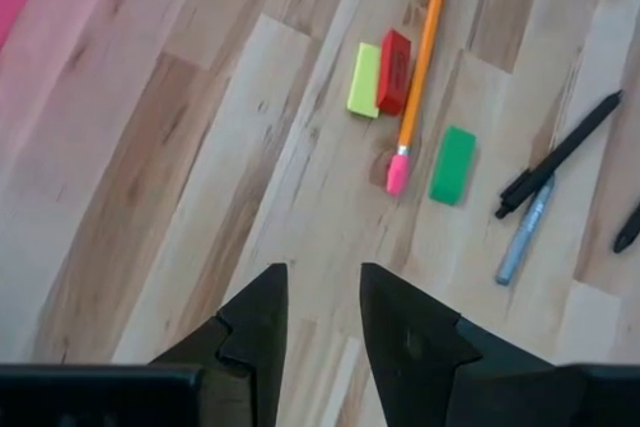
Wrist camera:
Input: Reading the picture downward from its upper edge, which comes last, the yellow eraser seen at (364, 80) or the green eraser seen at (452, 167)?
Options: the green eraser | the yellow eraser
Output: the green eraser
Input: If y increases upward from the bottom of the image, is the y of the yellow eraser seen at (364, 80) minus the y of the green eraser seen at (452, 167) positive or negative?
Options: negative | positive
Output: positive
